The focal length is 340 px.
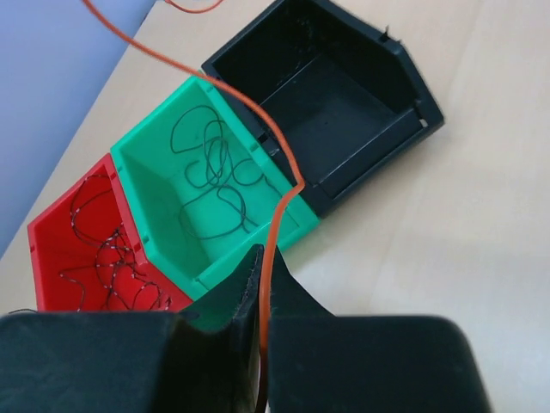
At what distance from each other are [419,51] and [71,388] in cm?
36.8

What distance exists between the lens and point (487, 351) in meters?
0.214

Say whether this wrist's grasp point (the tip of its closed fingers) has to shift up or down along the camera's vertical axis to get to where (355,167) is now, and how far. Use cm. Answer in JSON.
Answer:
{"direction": "up", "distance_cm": 5.0}

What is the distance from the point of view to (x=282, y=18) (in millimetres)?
313

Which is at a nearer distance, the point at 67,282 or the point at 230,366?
the point at 230,366

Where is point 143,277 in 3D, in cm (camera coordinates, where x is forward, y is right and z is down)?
(35.0, -13.7, 7.1)

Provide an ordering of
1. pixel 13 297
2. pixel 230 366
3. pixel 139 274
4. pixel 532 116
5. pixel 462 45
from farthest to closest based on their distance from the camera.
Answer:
pixel 13 297 > pixel 139 274 > pixel 462 45 > pixel 532 116 > pixel 230 366

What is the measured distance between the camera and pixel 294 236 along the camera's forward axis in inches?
10.44

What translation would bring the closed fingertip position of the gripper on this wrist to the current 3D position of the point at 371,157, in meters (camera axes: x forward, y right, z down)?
(0.106, 0.077, -0.058)

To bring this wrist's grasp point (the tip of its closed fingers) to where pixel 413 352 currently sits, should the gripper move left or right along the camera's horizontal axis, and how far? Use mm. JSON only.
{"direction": "right", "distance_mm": 18}

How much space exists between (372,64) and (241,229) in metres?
0.184

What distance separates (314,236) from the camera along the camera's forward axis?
293 millimetres

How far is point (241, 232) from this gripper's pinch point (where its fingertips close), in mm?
175

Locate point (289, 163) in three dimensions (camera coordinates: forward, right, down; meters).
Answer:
(0.248, 0.009, -0.033)

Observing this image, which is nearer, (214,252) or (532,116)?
(532,116)

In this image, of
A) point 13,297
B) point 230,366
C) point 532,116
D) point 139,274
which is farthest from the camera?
point 13,297

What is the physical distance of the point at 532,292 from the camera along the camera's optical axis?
21.5cm

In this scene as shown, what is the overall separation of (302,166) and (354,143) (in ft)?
0.169

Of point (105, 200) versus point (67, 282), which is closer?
point (67, 282)

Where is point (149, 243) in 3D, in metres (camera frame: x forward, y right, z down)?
(0.262, -0.099, 0.026)

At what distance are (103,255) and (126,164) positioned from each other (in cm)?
12.8

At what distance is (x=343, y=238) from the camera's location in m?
0.282

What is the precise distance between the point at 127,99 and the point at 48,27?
0.517 feet

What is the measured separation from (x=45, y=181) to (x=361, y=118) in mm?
513

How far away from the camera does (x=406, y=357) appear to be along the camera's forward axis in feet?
0.101

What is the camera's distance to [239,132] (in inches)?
10.44

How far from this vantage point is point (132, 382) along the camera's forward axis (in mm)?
30
